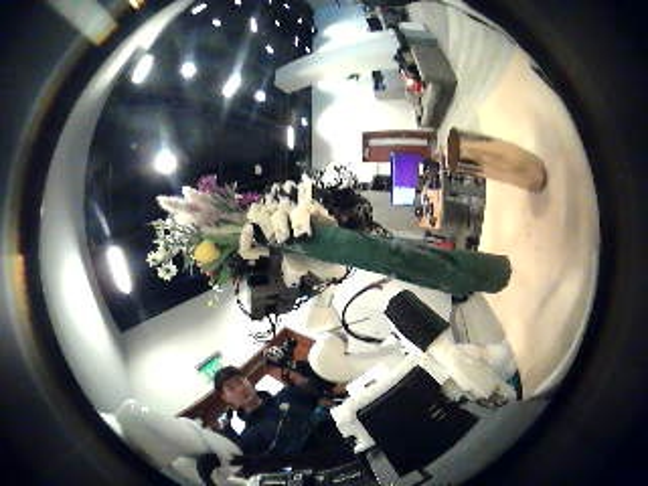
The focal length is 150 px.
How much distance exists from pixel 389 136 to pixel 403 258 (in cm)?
455.9

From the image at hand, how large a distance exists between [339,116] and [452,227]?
3.98 metres

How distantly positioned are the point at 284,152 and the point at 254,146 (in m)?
0.92

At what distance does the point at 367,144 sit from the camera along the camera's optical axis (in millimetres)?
3625

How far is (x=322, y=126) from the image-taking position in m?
3.82

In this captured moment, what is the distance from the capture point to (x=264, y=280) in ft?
0.63

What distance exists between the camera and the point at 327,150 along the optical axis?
13.060ft

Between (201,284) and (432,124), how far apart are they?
5825mm

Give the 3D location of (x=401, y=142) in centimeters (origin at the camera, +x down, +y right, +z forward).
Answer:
(-251.3, 214.2, 326.9)

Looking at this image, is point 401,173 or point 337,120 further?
point 337,120

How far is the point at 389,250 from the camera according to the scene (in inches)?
4.57

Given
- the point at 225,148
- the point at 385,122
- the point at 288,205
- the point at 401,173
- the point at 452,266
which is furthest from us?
the point at 385,122

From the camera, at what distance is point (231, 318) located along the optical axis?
1.83 meters

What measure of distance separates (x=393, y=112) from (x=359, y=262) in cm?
483.7

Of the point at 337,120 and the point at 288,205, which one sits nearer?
the point at 288,205

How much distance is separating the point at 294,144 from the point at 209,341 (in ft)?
14.77

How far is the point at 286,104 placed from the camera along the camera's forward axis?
120.60 inches

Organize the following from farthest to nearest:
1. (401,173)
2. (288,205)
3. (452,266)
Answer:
(401,173), (288,205), (452,266)

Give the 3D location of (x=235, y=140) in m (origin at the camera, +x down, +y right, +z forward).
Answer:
(-1.889, -1.602, 2.384)

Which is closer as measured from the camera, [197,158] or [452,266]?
[452,266]

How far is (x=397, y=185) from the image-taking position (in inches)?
71.66

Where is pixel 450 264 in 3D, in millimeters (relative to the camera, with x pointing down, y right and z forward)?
(19, 99, 92)

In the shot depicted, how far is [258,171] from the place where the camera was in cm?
300.4
